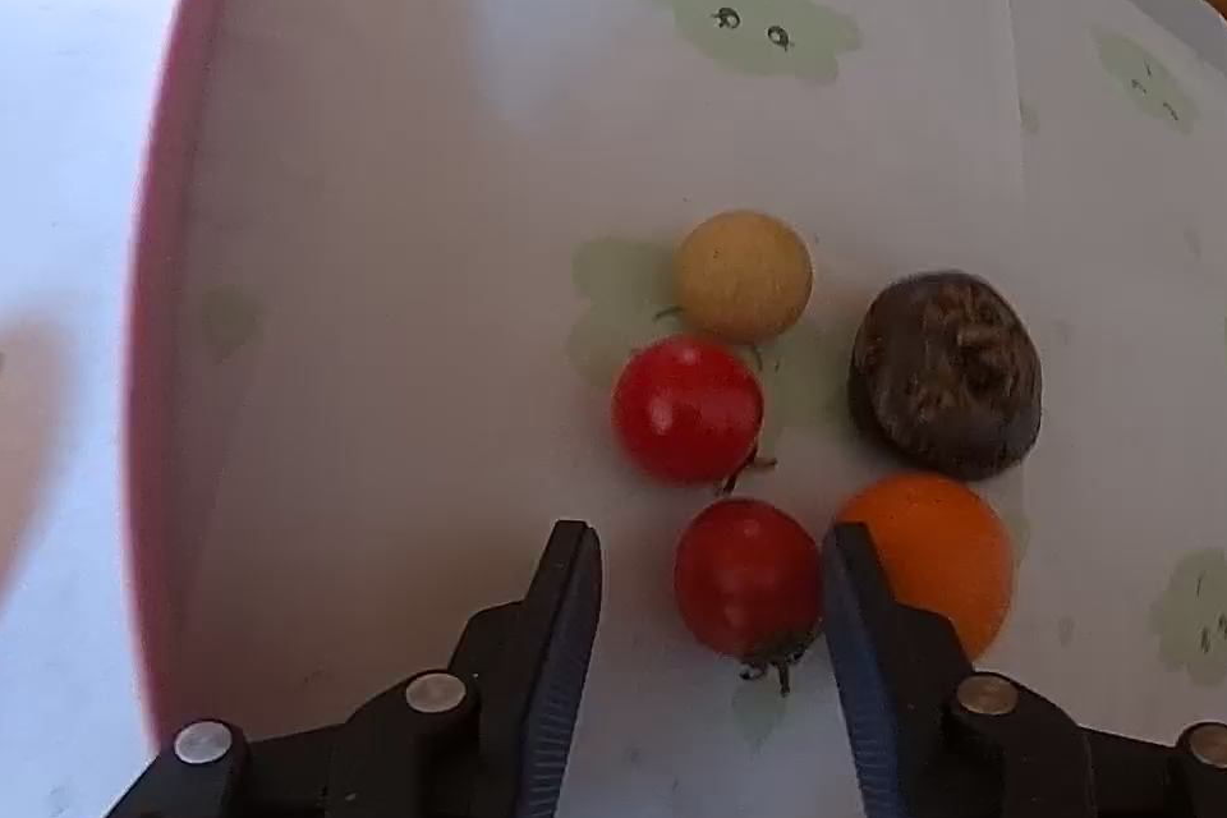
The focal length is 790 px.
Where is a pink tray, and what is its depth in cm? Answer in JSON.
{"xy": [54, 180], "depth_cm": 10.6}
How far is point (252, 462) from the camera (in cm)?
11.5
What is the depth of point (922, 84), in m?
0.212
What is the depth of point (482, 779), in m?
0.064
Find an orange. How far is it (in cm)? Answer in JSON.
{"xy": [936, 564], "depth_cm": 13.0}
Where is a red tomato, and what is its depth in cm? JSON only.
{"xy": [745, 593], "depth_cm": 12.4}
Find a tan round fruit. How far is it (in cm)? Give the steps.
Position in the image: (741, 271)
Endpoints: (672, 278), (813, 278)
Size in the image = 813 - 672 = 141 px
Real size ≈ 2.8 cm
Distance = focal length × real size / size in the image = 790 × 2.8 / 141 = 15.7 cm
